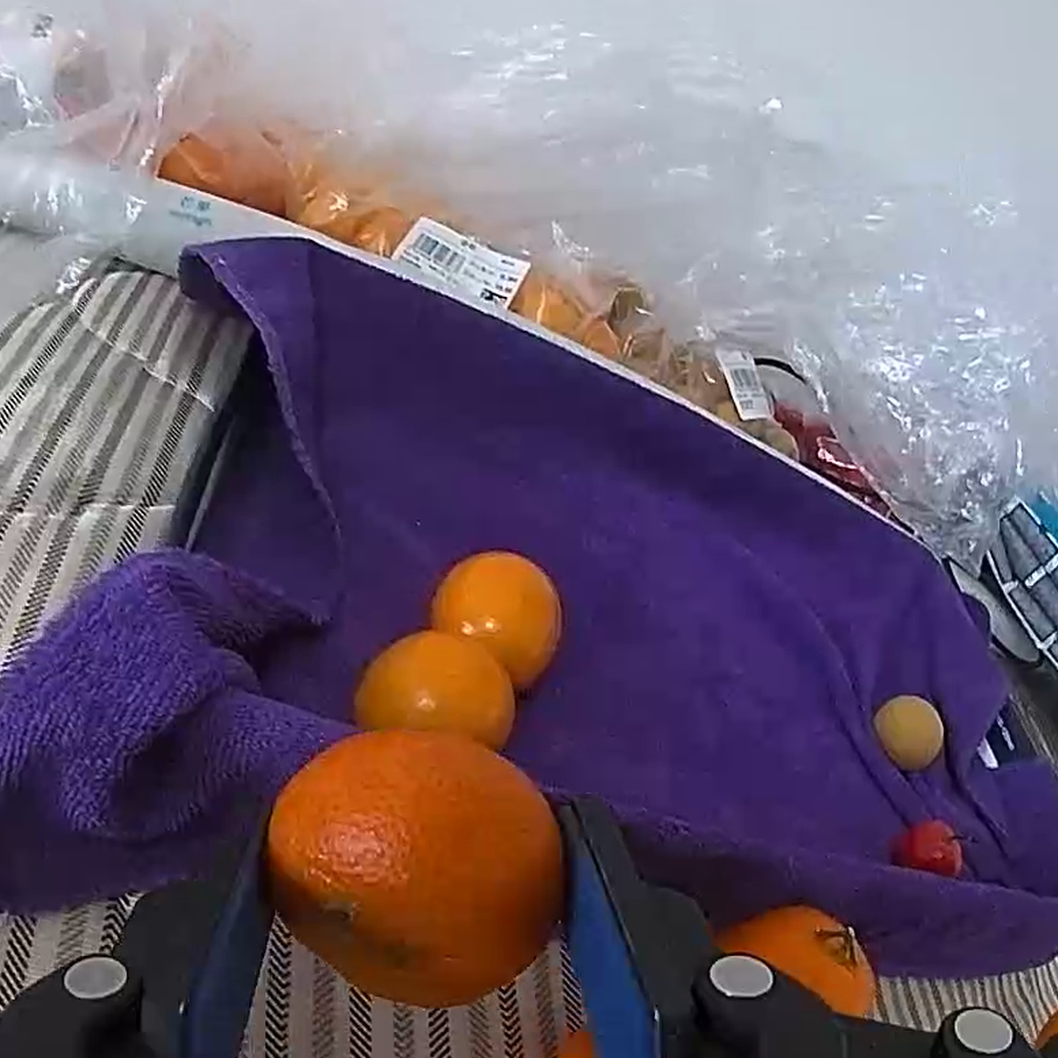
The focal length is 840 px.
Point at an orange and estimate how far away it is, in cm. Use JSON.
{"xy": [417, 866], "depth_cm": 9.7}
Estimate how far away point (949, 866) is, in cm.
21.6
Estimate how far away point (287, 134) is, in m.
0.362
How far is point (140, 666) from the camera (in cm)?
12.5
